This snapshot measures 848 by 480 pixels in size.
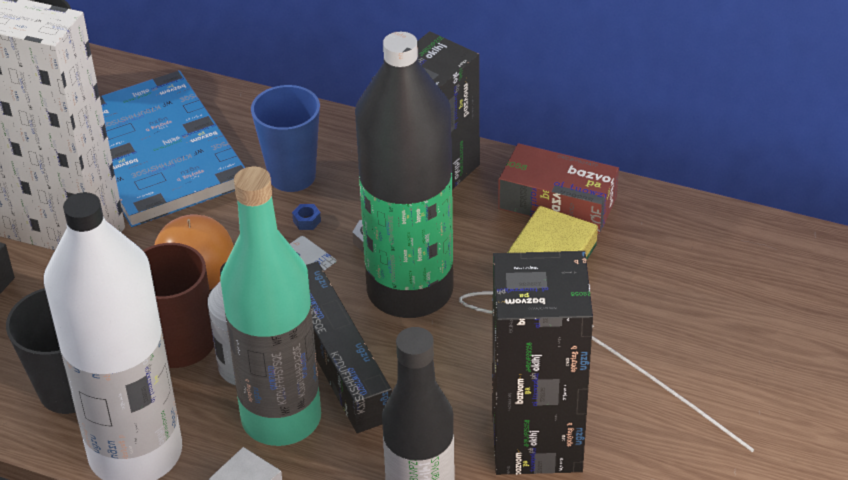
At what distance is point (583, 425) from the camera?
1.554 meters

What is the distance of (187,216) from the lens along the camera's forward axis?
5.757 feet

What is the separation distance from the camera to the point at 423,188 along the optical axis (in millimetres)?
1627

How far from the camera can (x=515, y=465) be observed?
1592 mm

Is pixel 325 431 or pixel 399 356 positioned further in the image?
pixel 325 431

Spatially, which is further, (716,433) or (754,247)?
(754,247)

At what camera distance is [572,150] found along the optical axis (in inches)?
85.08

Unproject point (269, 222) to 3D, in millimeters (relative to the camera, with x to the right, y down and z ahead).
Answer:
(-129, -15, 1470)

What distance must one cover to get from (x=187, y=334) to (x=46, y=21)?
32.2cm

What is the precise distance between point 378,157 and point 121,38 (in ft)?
2.734

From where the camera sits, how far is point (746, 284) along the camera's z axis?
5.796ft

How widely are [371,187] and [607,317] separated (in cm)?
28.1

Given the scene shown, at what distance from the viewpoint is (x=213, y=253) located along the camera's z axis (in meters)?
1.731

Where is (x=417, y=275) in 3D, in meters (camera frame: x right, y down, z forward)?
(-0.006, 0.034, 1.703)

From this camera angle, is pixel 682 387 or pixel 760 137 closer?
pixel 682 387

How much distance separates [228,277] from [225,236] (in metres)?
0.245

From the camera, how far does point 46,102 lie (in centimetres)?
167.0
